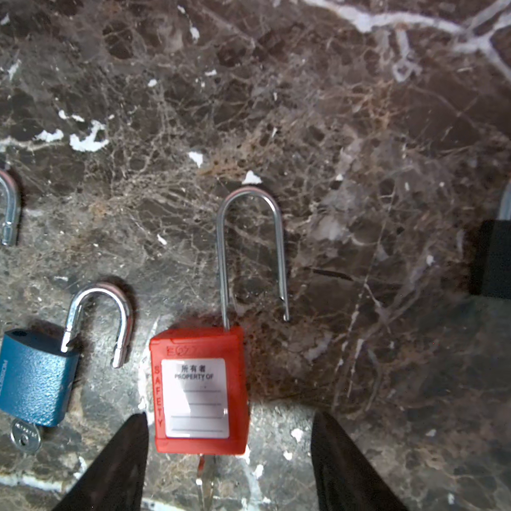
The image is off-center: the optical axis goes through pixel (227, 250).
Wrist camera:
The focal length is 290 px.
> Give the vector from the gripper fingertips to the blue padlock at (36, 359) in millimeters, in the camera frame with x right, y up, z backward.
-90, 8, -42
